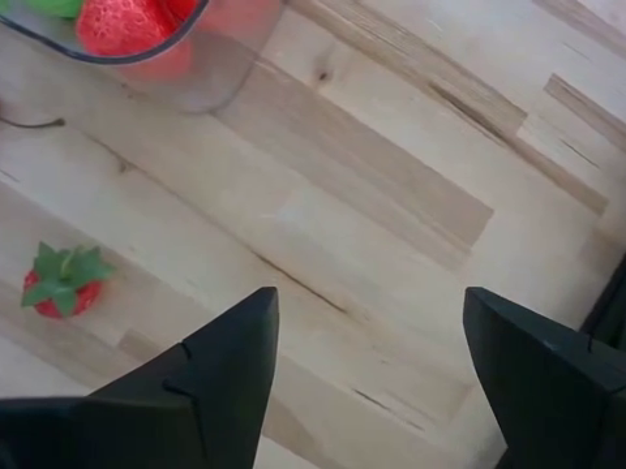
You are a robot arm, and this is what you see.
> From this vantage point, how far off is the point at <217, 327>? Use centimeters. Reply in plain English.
The camera is separated from the point at <217, 327> by 8.2cm.
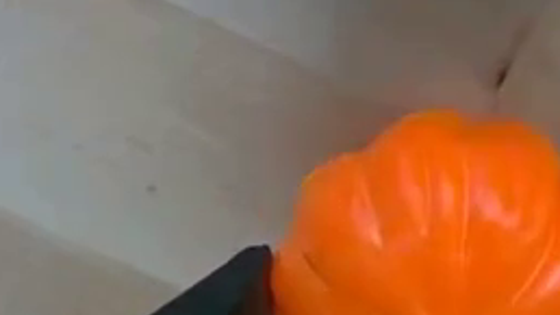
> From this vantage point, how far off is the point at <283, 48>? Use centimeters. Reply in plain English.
The camera is separated from the point at <283, 48> by 12.1cm.
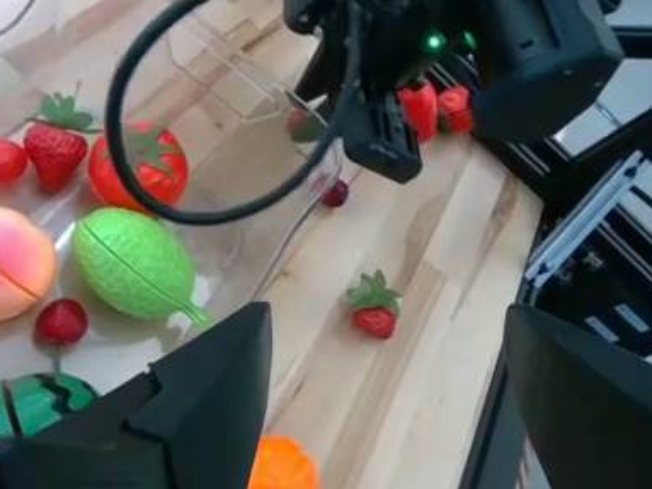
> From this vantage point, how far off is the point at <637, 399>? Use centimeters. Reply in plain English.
The camera is separated from the point at <637, 399> by 6.7cm.
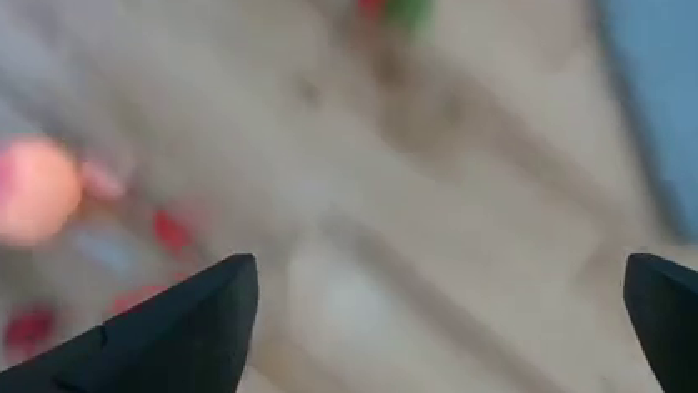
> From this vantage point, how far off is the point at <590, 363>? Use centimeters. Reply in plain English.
The camera is separated from the point at <590, 363> by 28.9cm.
